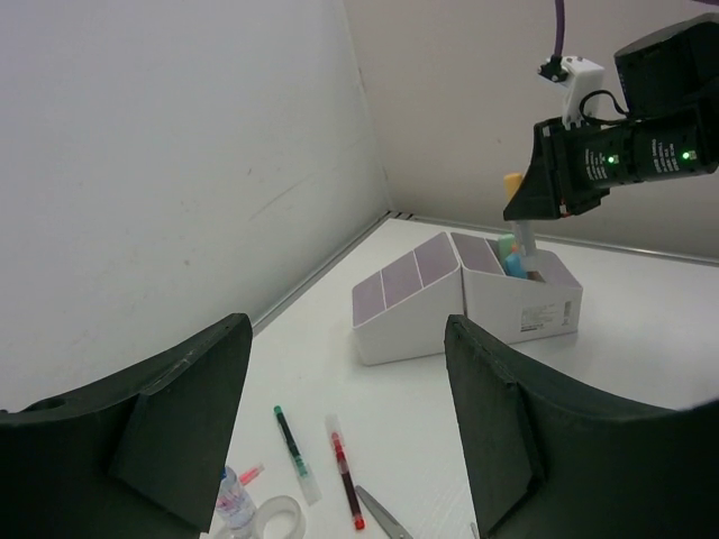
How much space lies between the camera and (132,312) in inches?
24.09

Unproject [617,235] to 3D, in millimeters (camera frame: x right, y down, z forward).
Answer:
(458, -72, 782)

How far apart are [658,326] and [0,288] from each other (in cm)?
78.8

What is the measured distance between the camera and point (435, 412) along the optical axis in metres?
0.512

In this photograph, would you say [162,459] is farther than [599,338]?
No

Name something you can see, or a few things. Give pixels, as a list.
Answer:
- tape ring [279, 519]

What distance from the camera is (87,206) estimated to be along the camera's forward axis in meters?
0.545

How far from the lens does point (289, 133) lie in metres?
0.776

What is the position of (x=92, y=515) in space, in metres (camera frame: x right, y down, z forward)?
(-0.042, 0.038, 0.068)

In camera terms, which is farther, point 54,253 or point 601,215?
point 601,215

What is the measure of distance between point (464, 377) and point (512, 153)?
0.770 metres

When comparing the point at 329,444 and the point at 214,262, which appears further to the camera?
the point at 214,262

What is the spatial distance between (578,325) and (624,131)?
26.4 cm

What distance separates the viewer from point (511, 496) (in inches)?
3.30

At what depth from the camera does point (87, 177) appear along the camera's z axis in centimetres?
53.9

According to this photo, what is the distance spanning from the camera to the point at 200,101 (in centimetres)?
63.7

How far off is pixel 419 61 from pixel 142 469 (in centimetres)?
85.4

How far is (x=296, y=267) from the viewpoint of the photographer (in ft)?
2.779
